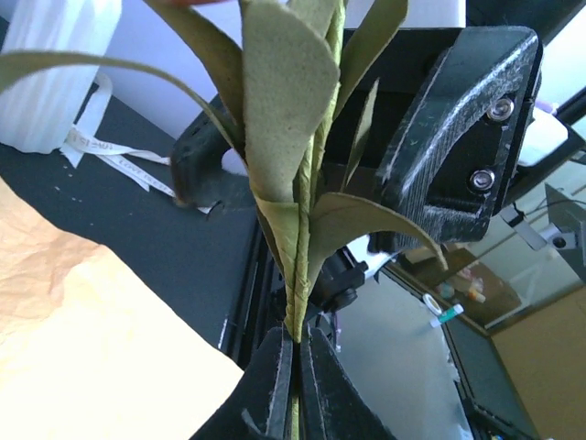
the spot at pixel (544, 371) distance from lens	278 centimetres.
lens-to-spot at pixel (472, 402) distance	72 centimetres.
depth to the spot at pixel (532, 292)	318 centimetres.
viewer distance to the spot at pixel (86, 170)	46 centimetres.
